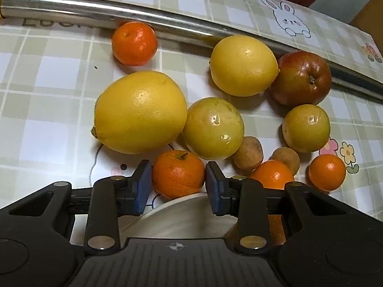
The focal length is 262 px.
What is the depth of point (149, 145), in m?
0.168
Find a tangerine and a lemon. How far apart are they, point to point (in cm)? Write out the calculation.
Tangerine: pixel (179, 175), depth: about 15.7 cm
Lemon: pixel (243, 65), depth: about 21.8 cm
Gap in the image plane: about 9.4 cm
Depth gap = 21.8 - 15.7 = 6.1 cm
Distance = sqrt(gap in the image plane^2 + depth gap^2) = sqrt(9.4^2 + 6.1^2) = 11.2 cm
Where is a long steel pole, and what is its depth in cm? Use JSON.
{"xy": [78, 5], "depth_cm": 21.5}
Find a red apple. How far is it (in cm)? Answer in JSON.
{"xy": [303, 77], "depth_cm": 22.3}
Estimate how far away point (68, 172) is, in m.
0.165
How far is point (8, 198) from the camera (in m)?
0.139
